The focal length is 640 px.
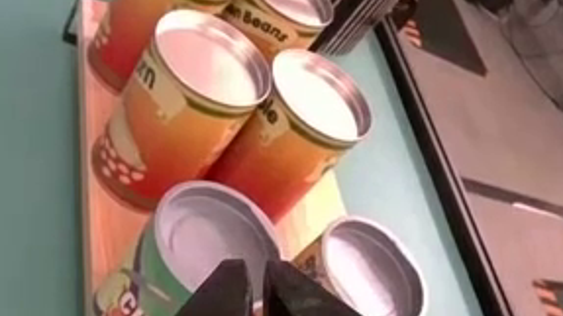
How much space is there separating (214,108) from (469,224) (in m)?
0.372

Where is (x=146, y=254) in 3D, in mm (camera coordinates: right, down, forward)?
(-58, 41, 267)

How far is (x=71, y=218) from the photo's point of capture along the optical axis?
39.0cm

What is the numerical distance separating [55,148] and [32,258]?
9.0 centimetres

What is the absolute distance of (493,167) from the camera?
2534 millimetres

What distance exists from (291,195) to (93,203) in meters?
0.115

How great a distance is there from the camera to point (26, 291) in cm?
34.3

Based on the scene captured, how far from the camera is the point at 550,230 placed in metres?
2.445

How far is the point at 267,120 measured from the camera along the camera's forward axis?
0.345 meters

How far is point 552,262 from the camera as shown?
90.53 inches

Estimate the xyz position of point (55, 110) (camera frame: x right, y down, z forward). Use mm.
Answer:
(-160, -33, 441)

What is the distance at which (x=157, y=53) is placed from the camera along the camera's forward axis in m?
0.314

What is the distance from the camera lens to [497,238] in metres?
2.219

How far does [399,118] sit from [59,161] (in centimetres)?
39.1

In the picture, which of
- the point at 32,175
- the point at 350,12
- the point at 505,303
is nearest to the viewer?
the point at 32,175

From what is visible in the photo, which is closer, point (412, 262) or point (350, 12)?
point (412, 262)

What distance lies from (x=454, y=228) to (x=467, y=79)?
2.471m

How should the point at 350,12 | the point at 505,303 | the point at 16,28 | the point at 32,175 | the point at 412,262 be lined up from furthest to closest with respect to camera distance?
the point at 350,12 → the point at 505,303 → the point at 16,28 → the point at 32,175 → the point at 412,262

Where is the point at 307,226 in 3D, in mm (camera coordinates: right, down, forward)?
(16, 48, 444)

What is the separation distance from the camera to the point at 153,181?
34.7 centimetres

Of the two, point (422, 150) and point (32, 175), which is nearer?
point (32, 175)

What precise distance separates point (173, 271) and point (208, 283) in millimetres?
168

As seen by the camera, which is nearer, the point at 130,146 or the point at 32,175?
the point at 130,146
